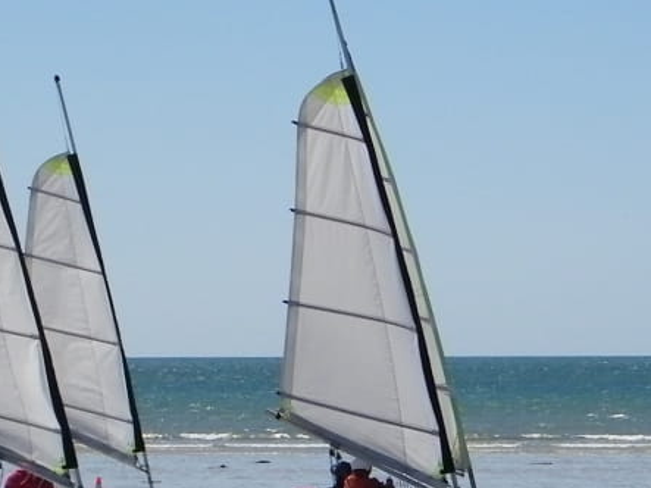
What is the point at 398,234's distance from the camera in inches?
939

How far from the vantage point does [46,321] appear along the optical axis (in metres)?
32.5

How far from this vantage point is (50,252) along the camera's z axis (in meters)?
32.8

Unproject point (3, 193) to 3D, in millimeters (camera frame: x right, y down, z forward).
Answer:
(-3701, -579, 25811)

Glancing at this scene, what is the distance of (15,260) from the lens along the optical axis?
25.8 metres

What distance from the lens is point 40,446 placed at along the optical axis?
84.7 ft

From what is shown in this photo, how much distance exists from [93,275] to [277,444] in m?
31.0

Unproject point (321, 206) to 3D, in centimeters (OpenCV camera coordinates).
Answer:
(-4, -39, 2313)

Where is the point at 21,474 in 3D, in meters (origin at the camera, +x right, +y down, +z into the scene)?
(-3.74, 2.85, 27.42)

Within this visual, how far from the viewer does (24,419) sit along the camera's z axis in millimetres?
25847

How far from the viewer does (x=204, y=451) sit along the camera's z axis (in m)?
58.2

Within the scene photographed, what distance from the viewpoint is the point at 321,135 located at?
23.1 meters

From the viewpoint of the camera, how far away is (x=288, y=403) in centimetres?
2328
